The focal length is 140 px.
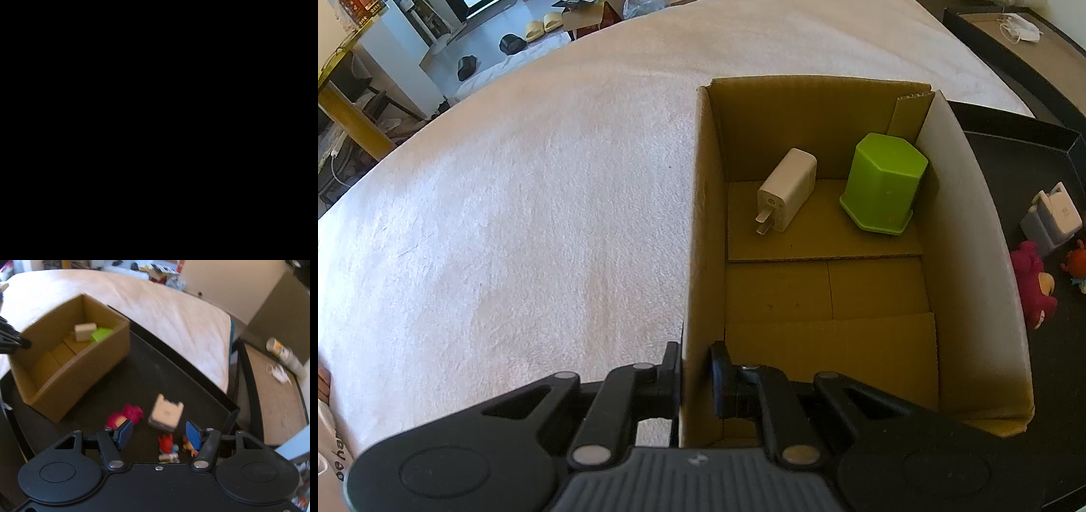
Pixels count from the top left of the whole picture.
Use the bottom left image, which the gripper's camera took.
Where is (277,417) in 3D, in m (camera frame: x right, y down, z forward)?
(0.349, 0.087, 0.315)

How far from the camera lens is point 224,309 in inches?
45.69

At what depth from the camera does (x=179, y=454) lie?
216mm

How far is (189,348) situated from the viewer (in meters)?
0.319

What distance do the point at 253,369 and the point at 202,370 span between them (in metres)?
0.217

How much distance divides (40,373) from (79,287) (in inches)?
14.90

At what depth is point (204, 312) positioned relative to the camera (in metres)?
0.403

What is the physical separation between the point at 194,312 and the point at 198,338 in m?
0.118

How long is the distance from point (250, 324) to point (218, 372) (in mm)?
345

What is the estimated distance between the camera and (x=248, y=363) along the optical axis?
0.338 meters

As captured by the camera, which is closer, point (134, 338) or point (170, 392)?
point (170, 392)

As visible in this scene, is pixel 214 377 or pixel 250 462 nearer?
pixel 250 462

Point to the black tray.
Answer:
(174, 368)

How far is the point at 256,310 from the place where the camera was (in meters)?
0.994

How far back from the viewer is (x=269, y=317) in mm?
385

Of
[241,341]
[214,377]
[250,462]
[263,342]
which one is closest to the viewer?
[250,462]

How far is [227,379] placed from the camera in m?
0.299

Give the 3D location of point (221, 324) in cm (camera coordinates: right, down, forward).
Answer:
(19.2, -19.6, 38.7)
